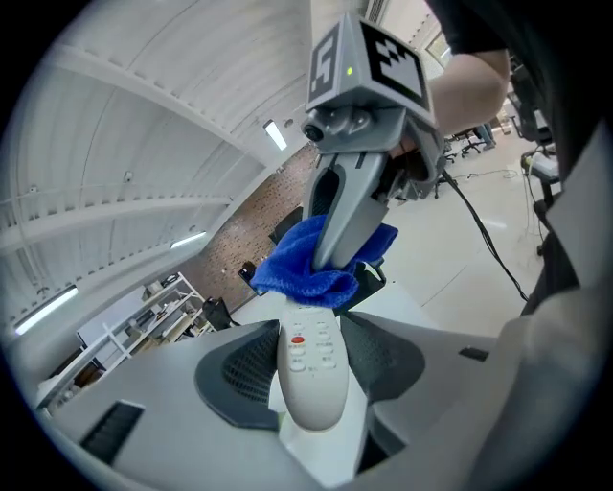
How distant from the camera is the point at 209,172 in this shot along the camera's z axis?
2272mm

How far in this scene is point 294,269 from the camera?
0.123 meters

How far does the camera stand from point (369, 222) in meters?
0.110

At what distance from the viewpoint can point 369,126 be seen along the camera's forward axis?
9.0 cm

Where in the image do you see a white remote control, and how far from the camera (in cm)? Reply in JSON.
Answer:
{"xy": [312, 370], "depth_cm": 5.3}

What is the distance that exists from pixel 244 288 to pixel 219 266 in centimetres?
107.9

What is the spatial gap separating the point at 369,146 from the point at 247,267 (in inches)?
171.96

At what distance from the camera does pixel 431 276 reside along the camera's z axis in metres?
1.031

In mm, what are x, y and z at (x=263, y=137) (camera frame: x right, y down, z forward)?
(-908, -2146, 2517)

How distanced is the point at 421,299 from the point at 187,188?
12.019ft

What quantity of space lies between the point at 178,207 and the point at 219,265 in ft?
8.431

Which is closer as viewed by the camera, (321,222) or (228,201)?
(321,222)

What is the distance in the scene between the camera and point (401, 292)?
368 mm

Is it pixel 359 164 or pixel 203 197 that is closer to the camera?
pixel 359 164

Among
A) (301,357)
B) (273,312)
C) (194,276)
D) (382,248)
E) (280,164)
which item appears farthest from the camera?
(194,276)

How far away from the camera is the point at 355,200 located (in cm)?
10.2

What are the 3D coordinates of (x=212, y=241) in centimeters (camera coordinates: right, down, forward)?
(-301.8, -2.7, 405.5)

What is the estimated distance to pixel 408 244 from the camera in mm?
1581

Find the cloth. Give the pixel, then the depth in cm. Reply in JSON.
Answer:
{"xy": [295, 266], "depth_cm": 12.4}
